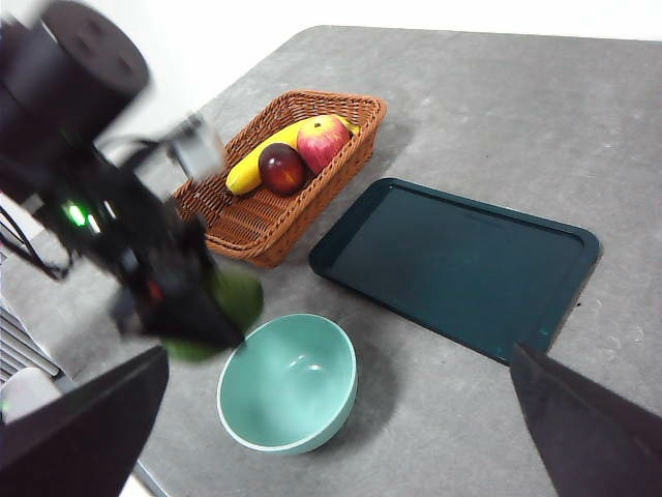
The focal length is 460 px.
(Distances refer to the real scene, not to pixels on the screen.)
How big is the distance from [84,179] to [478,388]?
1.081 ft

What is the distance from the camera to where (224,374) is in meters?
0.396

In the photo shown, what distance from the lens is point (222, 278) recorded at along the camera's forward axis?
0.319 m

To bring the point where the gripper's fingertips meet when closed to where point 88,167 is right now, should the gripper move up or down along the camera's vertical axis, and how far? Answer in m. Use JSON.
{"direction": "up", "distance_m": 0.076}

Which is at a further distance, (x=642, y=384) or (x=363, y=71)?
(x=363, y=71)

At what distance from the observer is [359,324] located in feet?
1.535

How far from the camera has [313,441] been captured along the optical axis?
0.352 metres

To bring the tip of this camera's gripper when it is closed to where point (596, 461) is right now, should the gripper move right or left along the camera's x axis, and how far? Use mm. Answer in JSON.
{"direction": "right", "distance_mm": 47}

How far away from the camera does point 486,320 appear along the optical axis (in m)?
0.427

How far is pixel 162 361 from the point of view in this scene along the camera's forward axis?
0.120 m

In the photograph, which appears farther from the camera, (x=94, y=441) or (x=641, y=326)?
(x=641, y=326)

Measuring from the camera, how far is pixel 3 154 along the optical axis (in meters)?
0.247

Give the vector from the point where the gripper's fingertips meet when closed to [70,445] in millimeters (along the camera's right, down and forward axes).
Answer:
(-50, 7, -38)

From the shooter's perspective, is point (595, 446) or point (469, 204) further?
point (469, 204)

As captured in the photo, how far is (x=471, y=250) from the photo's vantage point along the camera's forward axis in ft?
1.595

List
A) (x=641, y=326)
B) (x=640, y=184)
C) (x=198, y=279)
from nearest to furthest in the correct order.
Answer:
(x=198, y=279)
(x=641, y=326)
(x=640, y=184)

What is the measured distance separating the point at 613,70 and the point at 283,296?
53.3cm

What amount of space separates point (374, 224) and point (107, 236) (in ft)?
1.088

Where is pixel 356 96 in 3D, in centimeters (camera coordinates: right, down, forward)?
(2.3, -20.6, 63.9)

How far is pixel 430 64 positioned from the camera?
78.0 cm

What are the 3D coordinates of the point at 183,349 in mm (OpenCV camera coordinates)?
(-102, 67, 305)

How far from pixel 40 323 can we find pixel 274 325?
0.371 m

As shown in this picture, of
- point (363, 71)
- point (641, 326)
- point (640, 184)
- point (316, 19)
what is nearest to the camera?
point (641, 326)

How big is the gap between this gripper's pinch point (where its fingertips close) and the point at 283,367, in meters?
0.328

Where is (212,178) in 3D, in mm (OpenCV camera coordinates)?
(-172, -93, 634)

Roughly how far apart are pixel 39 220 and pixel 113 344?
0.307 metres

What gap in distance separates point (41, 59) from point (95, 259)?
112 millimetres
